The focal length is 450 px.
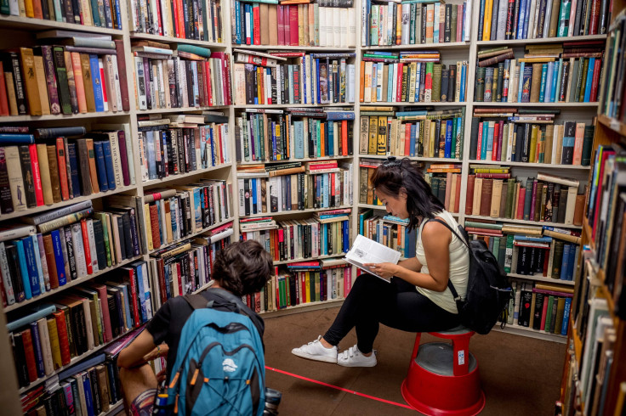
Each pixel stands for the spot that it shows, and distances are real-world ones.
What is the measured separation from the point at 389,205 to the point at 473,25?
1428mm

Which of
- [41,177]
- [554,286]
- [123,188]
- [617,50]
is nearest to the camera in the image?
[617,50]

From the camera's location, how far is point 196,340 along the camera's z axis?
1.35 m

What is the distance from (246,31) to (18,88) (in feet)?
5.14

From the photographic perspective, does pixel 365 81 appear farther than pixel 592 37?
Yes

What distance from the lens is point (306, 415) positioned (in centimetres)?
227

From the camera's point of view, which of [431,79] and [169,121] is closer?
[169,121]

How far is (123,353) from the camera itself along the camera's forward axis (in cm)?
159

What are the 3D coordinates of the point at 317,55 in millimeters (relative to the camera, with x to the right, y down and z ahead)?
(32, -1053, 3105)

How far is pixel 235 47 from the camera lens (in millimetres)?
2920

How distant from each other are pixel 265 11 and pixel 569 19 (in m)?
1.85

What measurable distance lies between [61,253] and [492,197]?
2.51m

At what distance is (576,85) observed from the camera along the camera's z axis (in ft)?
8.80

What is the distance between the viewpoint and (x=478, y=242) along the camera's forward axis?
2256 millimetres

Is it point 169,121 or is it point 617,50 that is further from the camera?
point 169,121

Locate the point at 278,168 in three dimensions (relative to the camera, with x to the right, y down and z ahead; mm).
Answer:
(-240, -276, 3137)

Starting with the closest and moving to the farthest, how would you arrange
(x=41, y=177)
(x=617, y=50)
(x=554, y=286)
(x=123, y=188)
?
(x=617, y=50), (x=41, y=177), (x=123, y=188), (x=554, y=286)

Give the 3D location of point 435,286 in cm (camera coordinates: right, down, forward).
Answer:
(58, 37, 211)

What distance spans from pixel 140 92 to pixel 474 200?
217cm

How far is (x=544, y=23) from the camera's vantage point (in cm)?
269

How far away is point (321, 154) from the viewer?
10.7 feet

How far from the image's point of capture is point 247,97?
9.74ft

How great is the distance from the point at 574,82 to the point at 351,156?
1.47 metres
